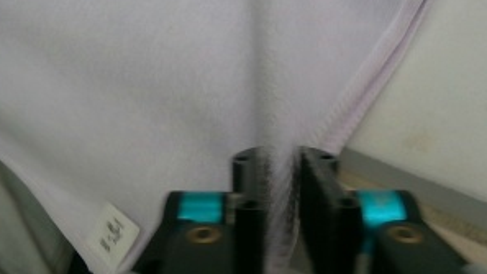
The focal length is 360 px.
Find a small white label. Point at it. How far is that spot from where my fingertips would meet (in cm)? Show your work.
Where the fingertips would meet: pixel (271, 192), depth: about 11.2 cm
Small white label: pixel (115, 235), depth: about 15.0 cm
Forward = object depth - fingertip depth = 15.0 - 11.2 = 3.8 cm
Right of the fingertips: about -6.3 cm
Down from the fingertips: about 2.1 cm
Total distance = sqrt(forward^2 + right^2 + down^2) = sqrt(3.8^2 + (-6.3)^2 + 2.1^2) = 7.7 cm
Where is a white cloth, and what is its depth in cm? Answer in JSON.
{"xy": [117, 74], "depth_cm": 17.0}
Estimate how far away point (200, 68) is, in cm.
15.0
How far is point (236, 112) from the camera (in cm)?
13.6
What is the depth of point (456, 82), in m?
0.129
